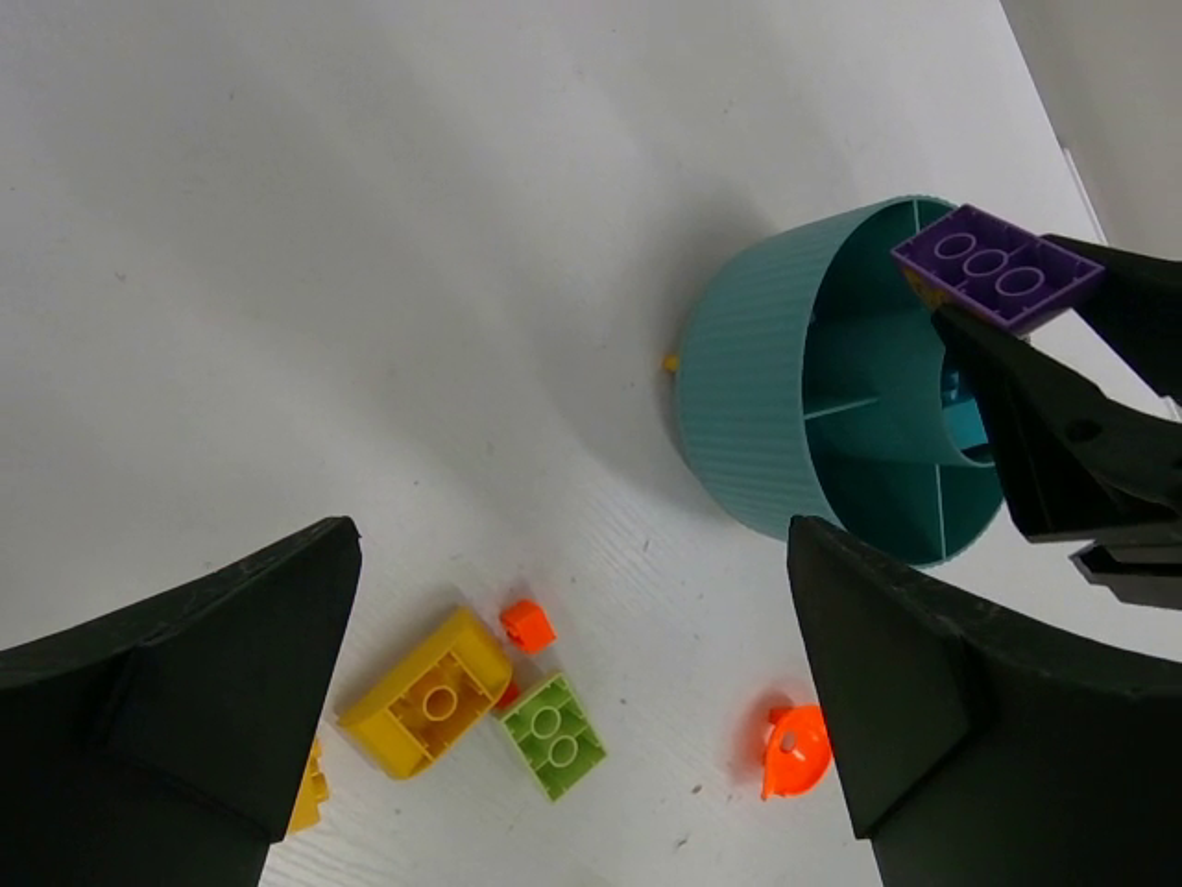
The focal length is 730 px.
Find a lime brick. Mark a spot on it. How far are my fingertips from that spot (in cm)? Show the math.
Where the fingertips would meet: at (567, 532), depth ≈ 14.9 cm
Lime brick: at (553, 736), depth ≈ 29.7 cm
Forward = object depth − fingertip depth = 29.7 − 14.9 = 14.8 cm
Right of the fingertips ≈ -1.2 cm
Down from the fingertips ≈ 10.0 cm
Straight-line distance = √(forward² + right² + down²) = √(14.8² + (-1.2)² + 10.0²) = 17.9 cm
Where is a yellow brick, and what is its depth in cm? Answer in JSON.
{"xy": [431, 692], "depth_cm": 26.6}
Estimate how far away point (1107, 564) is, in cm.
20.2
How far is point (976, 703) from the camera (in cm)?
7.6
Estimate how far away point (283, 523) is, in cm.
25.6
